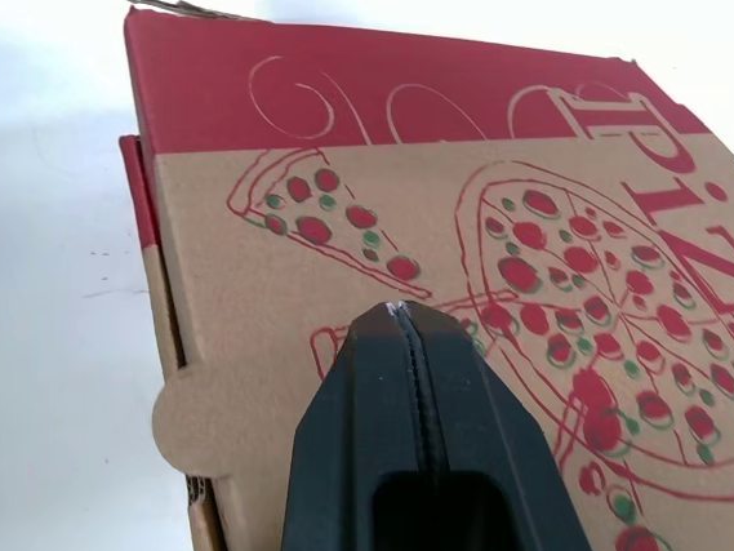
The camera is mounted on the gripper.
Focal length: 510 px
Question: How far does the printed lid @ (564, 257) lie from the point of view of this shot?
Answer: Looks like 13.4cm.

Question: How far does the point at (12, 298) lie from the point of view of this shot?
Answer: Roughly 18.0cm from the viewpoint.

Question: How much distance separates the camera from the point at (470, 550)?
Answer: 6.2cm.

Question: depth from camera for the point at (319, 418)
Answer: 6.7cm or so.

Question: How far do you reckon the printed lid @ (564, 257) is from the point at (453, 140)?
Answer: Approximately 4.6cm.

